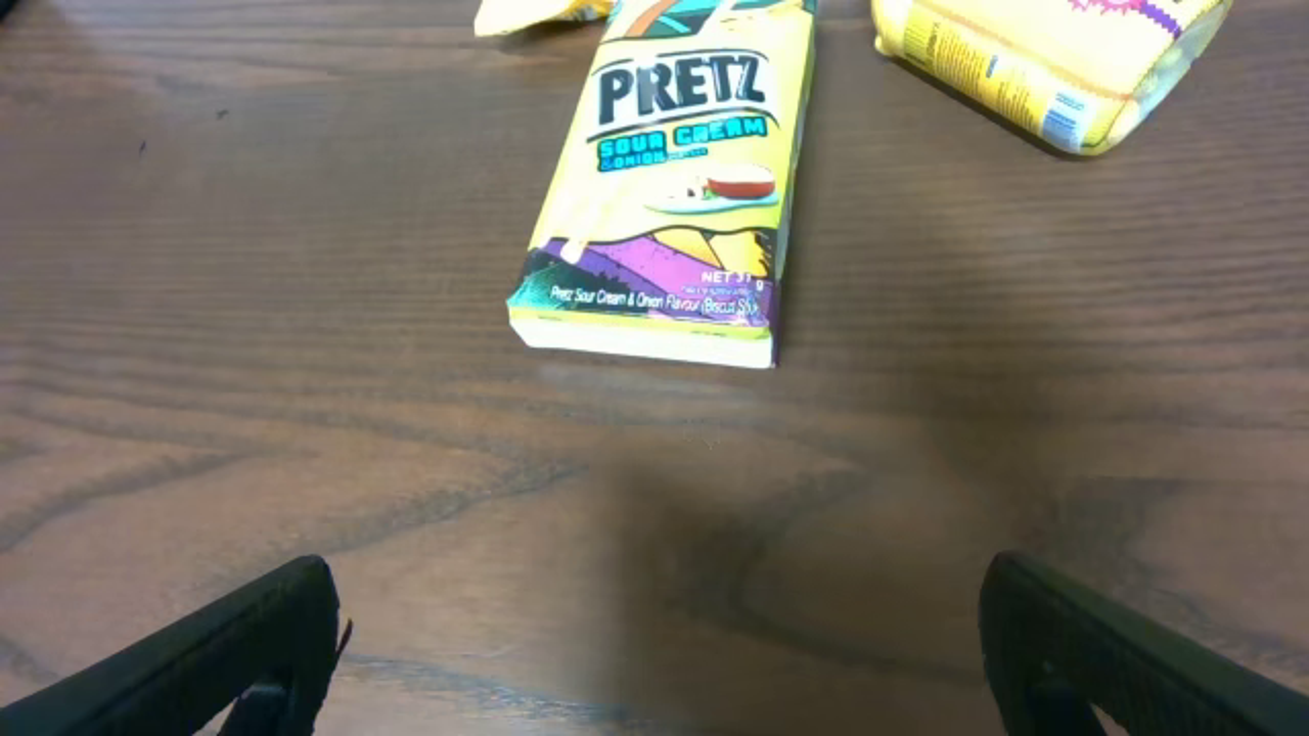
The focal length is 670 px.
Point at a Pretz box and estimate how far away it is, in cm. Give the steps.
Pixel: (665, 174)
Edges: (558, 159), (792, 188)
Span in the image = sqrt((792 - 558)^2 + (188 - 159)^2) = 236 px
Physical span: about 7.4 cm
Distance from the camera = focal length * physical span / span in the image = 670 * 7.4 / 236 = 21.0 cm
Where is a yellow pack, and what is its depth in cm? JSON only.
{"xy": [1054, 60], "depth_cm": 19.6}
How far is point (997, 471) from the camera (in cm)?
17.6
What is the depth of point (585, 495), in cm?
18.8
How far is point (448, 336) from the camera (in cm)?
22.0
